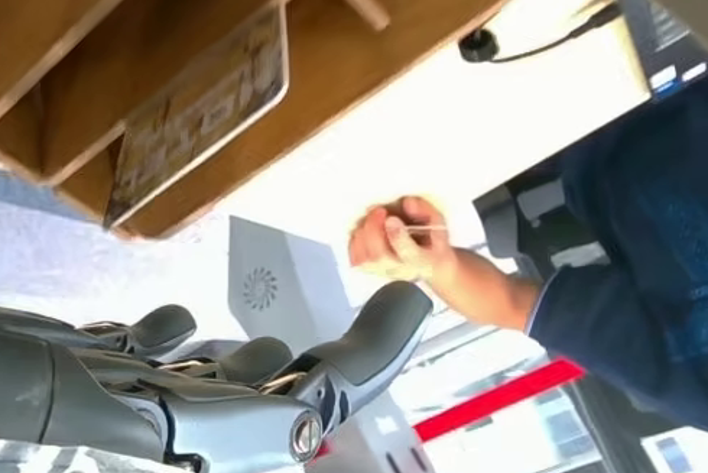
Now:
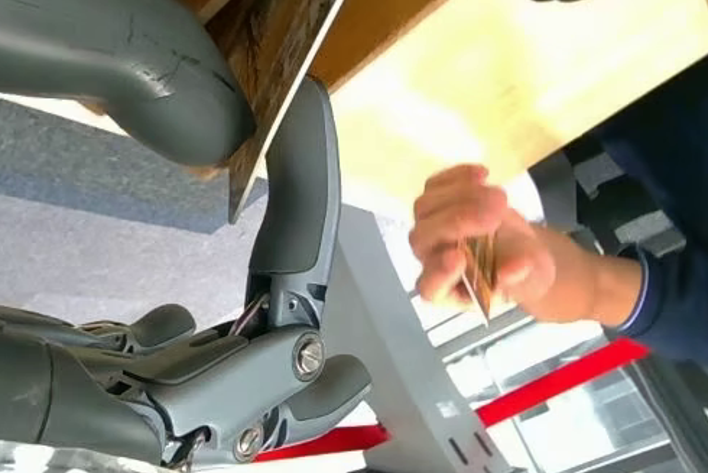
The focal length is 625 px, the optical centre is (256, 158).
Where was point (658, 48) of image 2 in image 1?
[585, 103]
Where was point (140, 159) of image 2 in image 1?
hidden
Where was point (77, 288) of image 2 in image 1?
[28, 289]
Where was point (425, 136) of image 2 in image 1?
[367, 174]
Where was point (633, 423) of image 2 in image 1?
[570, 438]
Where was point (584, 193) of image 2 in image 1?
[525, 220]
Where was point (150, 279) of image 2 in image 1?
[102, 285]
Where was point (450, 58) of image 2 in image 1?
[390, 107]
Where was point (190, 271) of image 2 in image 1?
[140, 275]
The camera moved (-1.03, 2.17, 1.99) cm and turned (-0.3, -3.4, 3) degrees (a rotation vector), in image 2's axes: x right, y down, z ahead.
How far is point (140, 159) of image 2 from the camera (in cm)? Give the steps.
Same point in image 1: hidden, so can't triangulate
Depth ≈ 173.4 cm
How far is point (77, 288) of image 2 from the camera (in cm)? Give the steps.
Same point in image 1: (28, 289)
Lens distortion: small
Without the rotation = (28, 289) rotated by (0.3, 3.4, -3) degrees = (76, 294)
Disparity in y = 294 - 288 = 6 px, too small to triangulate
Depth ≈ 227.7 cm
